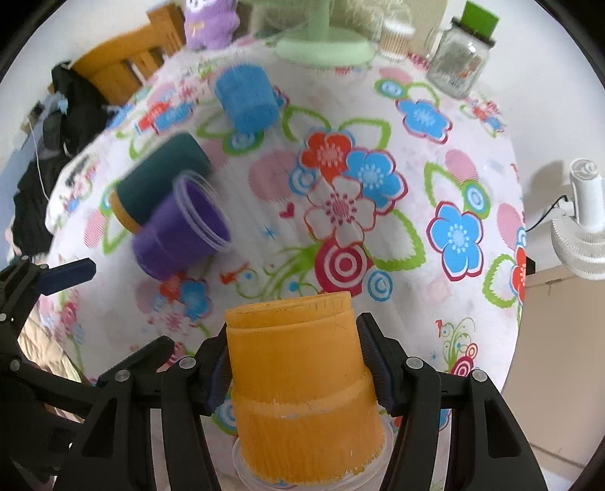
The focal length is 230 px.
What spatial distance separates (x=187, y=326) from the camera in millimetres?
202

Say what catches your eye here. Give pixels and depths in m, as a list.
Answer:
- orange cup [302,385]: 0.066 m

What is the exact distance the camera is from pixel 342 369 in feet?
0.236

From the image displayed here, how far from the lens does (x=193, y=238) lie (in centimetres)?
16.0

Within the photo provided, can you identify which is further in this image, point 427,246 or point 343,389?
point 427,246

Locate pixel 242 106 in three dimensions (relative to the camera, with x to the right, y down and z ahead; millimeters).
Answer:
(-61, -159, 201)

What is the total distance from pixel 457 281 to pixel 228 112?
306 mm

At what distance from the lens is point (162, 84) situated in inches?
11.72

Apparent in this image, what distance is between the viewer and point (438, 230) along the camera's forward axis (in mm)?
209

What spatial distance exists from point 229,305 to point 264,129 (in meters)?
0.203

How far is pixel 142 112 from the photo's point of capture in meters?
0.281

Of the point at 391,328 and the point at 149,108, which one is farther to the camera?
the point at 149,108

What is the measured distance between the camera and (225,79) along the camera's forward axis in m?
0.196

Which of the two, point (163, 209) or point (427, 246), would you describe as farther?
point (427, 246)

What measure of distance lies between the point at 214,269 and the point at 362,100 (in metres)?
0.279

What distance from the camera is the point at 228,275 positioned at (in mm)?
210

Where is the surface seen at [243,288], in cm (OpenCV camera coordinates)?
(-5.2, 2.7, 20.7)

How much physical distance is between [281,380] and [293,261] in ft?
0.483
